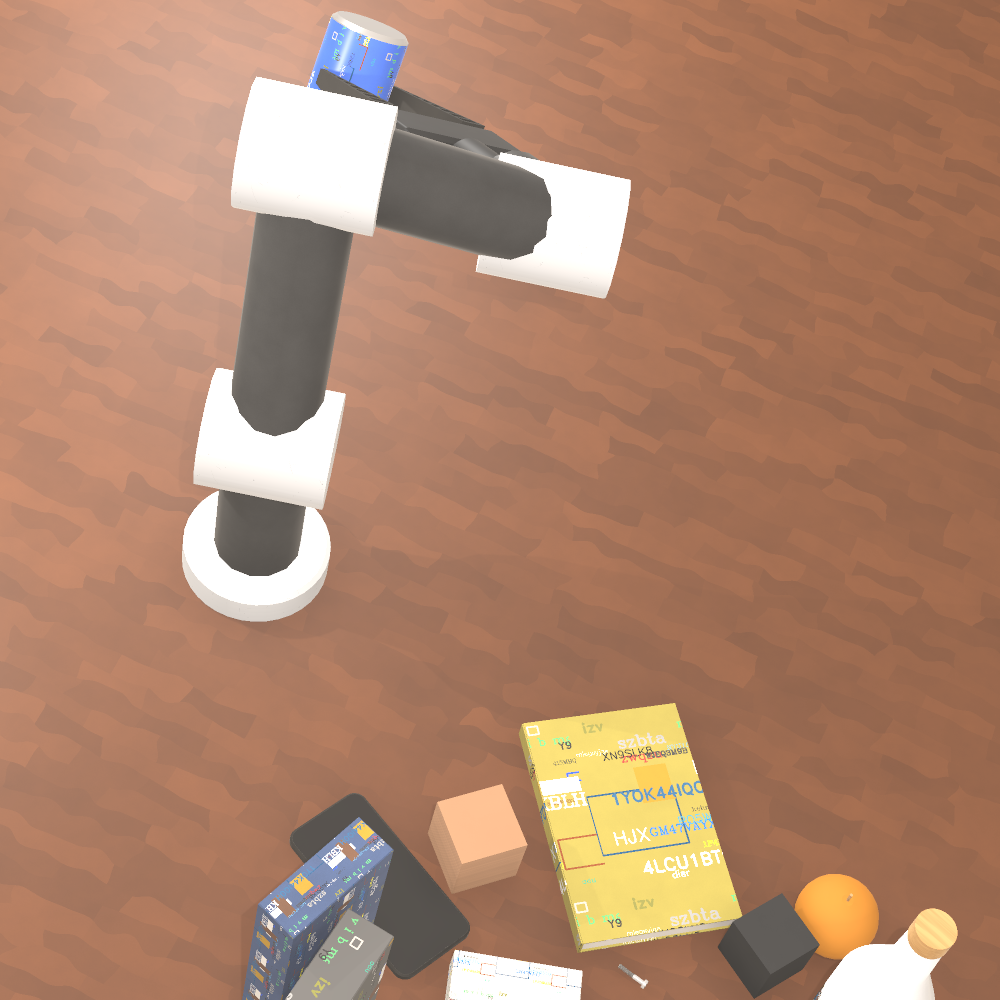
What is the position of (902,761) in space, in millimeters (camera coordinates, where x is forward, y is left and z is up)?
(1880, -356, -232)

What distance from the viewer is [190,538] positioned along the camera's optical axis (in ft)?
6.08

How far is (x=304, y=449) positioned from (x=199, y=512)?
21.3 cm

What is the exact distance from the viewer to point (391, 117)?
1551 mm

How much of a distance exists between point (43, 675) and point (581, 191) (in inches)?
23.89

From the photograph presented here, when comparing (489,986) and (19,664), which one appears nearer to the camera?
(489,986)

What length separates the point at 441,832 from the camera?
172.6cm

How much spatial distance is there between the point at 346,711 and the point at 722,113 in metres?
0.87

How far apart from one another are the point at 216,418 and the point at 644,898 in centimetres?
52.4

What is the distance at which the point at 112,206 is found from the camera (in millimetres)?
2101

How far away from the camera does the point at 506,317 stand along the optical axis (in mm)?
2102

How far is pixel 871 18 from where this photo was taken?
2.45 meters

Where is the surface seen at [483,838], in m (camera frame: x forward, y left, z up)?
(1.707, 0.013, -0.272)

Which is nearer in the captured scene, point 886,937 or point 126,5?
point 886,937

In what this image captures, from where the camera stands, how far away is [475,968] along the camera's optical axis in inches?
65.69

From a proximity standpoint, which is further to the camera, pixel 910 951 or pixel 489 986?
pixel 489 986

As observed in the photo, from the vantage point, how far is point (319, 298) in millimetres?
1620
